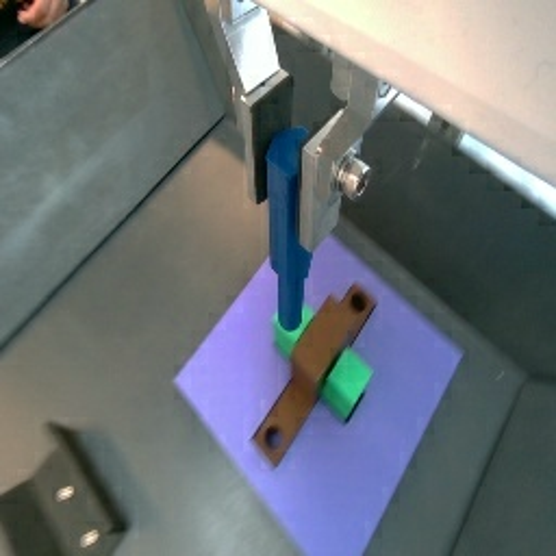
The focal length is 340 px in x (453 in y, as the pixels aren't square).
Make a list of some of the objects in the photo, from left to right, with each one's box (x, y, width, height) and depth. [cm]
black metal bracket: [0, 424, 126, 132]; 38.0 cm
purple square plate: [176, 237, 287, 319]; 33.1 cm
brown bracket: [254, 285, 122, 180]; 30.9 cm
green block: [274, 306, 100, 115]; 31.6 cm

